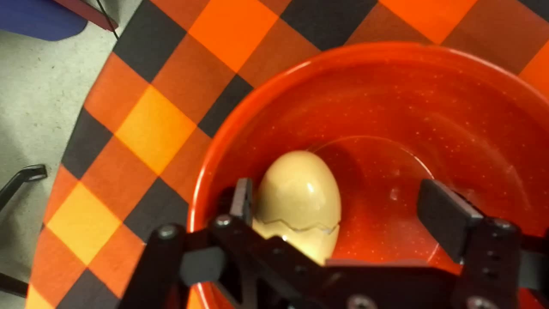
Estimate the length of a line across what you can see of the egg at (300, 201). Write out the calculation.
Real size ≈ 4.3 cm
Edge pixels: (260, 182), (340, 220)
Size in the image = √((340 - 260)² + (220 - 182)²) = 89 px
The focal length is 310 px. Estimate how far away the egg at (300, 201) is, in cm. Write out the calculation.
Distance = focal length · real size / size in the image = 310 · 4.3 / 89 = 15.0 cm
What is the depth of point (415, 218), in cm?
17.3
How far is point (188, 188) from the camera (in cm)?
19.4
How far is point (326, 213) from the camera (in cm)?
14.8
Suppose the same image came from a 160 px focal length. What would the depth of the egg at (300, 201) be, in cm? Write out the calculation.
Distance = focal length · real size / size in the image = 160 · 4.3 / 89 = 7.7 cm
